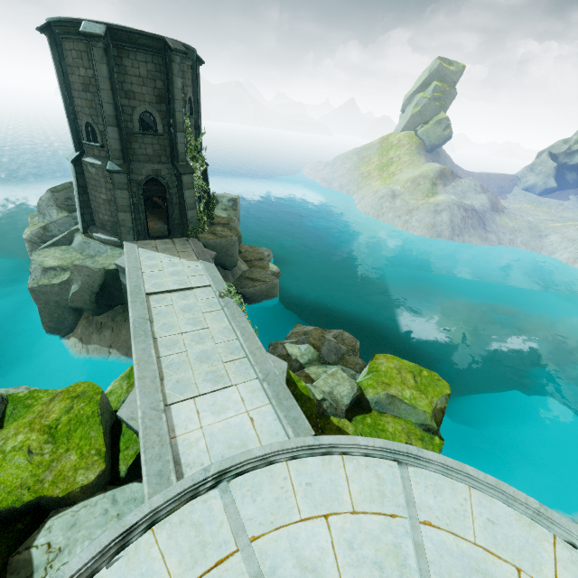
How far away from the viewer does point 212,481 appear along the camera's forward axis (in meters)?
6.60

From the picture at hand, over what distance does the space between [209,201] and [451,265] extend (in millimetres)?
31638

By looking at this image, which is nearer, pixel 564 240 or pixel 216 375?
pixel 216 375

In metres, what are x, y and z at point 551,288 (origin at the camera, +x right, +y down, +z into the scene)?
(33.48, -0.06, 36.88)

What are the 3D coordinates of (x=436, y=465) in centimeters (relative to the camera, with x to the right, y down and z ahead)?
(384, 459, 752)

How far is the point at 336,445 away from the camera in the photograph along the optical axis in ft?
25.0

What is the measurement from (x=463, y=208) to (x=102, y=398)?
158 feet

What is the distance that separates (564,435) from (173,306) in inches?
823

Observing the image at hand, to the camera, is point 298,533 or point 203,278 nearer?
point 298,533

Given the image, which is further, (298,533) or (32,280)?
(32,280)

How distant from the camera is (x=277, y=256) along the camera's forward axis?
4216cm

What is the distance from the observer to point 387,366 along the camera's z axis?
13.6 meters

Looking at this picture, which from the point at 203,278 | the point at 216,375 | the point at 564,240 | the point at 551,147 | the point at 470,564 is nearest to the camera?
the point at 470,564

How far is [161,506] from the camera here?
6035mm

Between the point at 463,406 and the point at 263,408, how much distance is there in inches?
665

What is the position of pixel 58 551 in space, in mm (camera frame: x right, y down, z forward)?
(-4572, 5199, 5727)

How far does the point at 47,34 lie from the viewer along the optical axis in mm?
13312

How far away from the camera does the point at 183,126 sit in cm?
1588

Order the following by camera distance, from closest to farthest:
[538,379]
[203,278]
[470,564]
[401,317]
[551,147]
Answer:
[470,564] → [203,278] → [538,379] → [401,317] → [551,147]

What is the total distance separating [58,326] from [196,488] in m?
15.2

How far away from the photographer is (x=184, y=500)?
625 centimetres

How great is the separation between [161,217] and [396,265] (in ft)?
95.7

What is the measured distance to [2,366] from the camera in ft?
58.5
